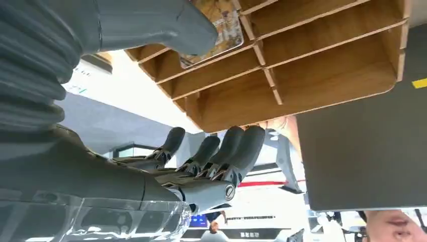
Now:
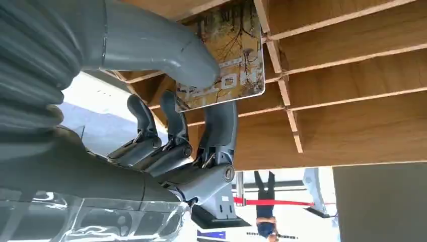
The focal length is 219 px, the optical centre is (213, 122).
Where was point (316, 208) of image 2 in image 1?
[289, 186]
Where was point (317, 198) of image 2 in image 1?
[290, 177]
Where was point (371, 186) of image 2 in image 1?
[329, 135]
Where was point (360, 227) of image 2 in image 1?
[322, 168]
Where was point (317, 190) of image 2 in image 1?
[289, 169]
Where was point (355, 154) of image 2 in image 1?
[313, 101]
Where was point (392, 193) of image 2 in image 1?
[344, 137]
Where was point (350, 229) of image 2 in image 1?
[315, 170]
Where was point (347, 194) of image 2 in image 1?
[311, 144]
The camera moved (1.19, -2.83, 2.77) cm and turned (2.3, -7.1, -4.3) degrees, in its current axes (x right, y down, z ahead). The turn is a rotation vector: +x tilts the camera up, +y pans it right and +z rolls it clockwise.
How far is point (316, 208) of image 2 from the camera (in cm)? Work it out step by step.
Match in image 1: (289, 186)
Lens distortion: small
Without the rotation = (289, 186) rotated by (-2.3, 7.1, 4.3) degrees = (316, 206)
Disparity in y = 206 - 208 = -2 px, too small to triangulate
Depth by eye ≈ 307.3 cm
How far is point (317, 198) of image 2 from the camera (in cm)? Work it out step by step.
Match in image 1: (290, 177)
Lens distortion: small
Without the rotation = (290, 177) rotated by (-2.3, 7.1, 4.3) degrees = (318, 197)
Disparity in x = 318 - 317 = 1 px, too small to triangulate
Depth by eye ≈ 310.5 cm
